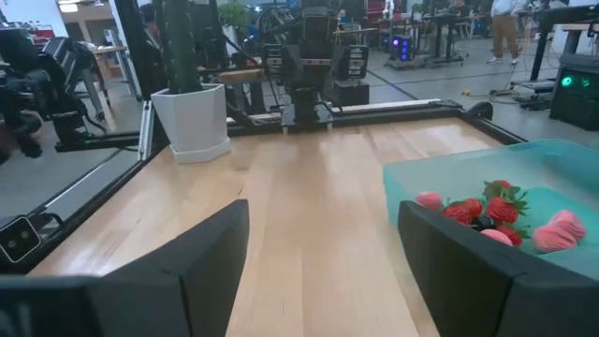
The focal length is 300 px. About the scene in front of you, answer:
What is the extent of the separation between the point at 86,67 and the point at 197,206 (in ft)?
1.790

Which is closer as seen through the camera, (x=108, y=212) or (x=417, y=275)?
(x=417, y=275)

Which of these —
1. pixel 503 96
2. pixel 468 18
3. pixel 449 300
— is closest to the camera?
pixel 449 300

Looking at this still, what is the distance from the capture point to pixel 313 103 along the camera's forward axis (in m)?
0.723

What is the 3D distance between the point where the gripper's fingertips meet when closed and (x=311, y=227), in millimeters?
288

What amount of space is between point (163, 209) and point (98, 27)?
518.7 cm

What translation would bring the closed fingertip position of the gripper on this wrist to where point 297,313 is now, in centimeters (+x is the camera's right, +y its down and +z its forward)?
(-1.3, 11.3, 16.5)

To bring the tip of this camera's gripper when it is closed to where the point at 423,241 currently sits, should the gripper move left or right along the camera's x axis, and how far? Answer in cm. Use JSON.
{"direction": "right", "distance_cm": 2.6}

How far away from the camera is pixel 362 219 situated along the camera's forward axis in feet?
1.305

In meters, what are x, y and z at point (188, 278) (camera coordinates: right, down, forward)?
(-0.022, 0.022, 0.060)

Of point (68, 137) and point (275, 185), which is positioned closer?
point (275, 185)

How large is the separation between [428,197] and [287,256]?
6.67 inches

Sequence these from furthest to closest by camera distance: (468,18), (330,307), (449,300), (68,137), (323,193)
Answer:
(468,18) → (68,137) → (323,193) → (330,307) → (449,300)

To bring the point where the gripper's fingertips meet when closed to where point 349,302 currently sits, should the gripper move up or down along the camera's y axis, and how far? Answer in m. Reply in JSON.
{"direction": "down", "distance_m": 0.106}

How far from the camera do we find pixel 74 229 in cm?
44.1

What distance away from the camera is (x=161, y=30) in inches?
21.82

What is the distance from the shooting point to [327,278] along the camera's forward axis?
0.309 m

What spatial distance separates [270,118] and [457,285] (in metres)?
0.745

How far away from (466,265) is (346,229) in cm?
31.6

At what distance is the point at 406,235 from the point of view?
9.9 centimetres

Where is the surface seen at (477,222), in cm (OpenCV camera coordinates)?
(18.0, 5.5, 30.5)

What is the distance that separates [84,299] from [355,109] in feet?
2.701

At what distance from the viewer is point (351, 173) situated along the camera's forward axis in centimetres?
51.8

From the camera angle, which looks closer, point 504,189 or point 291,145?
point 504,189

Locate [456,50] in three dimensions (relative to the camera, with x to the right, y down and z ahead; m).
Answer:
(2.535, -1.900, 4.880)

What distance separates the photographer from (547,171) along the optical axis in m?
0.384

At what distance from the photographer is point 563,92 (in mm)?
2892
